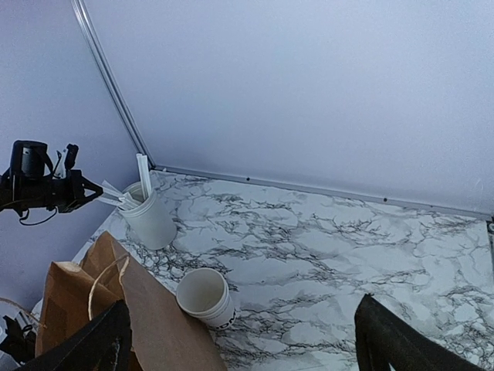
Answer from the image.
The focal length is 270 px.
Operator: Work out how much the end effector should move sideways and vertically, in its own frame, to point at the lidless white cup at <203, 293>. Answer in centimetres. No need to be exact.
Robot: Left 7 cm; down 29 cm.
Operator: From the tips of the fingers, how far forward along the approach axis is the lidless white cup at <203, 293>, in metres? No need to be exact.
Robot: About 0.26 m.
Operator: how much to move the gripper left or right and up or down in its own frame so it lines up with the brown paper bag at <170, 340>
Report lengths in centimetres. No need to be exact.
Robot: Left 8 cm; down 19 cm.
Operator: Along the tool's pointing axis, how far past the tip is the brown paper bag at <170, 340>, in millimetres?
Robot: About 99 mm.
